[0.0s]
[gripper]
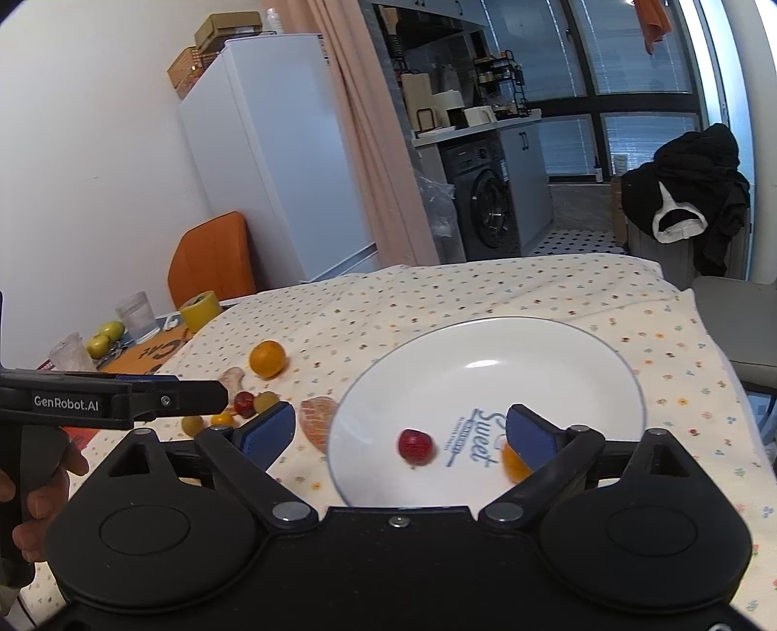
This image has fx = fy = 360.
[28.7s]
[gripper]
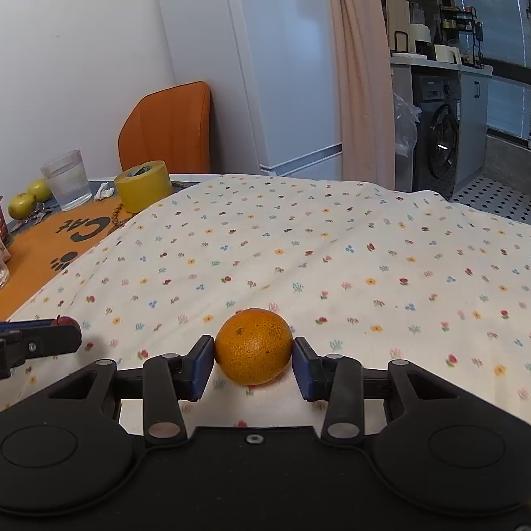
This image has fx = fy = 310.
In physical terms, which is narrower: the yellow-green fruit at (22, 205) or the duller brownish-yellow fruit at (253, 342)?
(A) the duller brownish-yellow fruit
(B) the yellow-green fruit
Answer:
A
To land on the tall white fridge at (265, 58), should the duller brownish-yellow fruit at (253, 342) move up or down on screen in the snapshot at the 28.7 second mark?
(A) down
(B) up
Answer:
B
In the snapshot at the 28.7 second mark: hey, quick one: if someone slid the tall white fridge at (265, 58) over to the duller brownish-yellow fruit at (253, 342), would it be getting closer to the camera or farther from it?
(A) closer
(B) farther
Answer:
A
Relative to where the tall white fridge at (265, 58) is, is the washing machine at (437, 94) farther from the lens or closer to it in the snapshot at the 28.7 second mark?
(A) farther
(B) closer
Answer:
A
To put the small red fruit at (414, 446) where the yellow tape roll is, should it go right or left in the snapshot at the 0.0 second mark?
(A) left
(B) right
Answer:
A
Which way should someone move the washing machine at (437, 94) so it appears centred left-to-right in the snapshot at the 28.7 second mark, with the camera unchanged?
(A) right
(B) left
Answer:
B
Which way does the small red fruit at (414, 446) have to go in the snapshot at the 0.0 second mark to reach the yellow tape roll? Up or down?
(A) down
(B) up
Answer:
B
